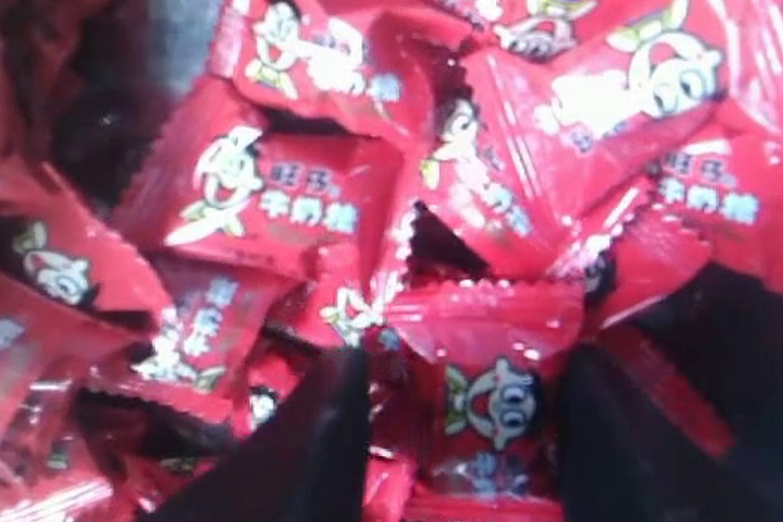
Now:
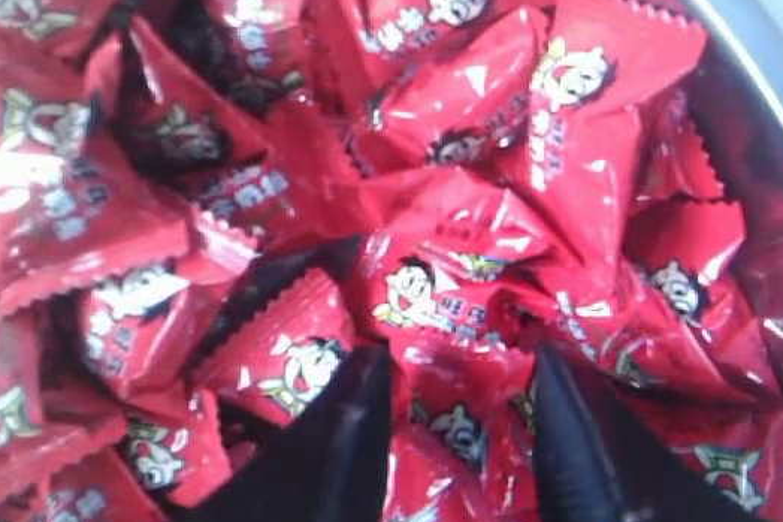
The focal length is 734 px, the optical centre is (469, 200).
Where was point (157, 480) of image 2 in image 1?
[73, 290]
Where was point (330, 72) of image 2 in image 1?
out of view
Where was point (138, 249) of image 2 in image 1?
out of view
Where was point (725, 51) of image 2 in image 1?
out of view
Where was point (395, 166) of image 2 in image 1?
out of view
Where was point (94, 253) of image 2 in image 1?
out of view
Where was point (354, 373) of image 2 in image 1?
on the gripper
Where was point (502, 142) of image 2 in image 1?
out of view
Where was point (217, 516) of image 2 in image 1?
on the gripper
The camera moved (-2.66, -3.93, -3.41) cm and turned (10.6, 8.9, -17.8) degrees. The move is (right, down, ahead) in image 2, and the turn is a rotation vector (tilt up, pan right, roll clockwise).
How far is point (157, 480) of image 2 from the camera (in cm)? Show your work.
In image 1: (73, 290)
Lens distortion: small
With the camera's turn undone = (73, 290) rotated by (-10.6, -8.9, 17.8) degrees = (-134, 284)
Disparity in x = -134 - 157 = -291 px
Pixels from centre = -134 - 469 = -603 px
Depth = (focal length * move right - pixels from centre * move ahead) / disparity = (734 * (-2.66) - (-603) * (-3.41)) / (-291) = (-1952.44 - 2056.23) / (-291) = -4008.67 / (-291) = 13.8 cm
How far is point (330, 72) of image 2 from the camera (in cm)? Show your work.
In image 1: out of view, so can't triangulate
Depth ~ 13.3 cm
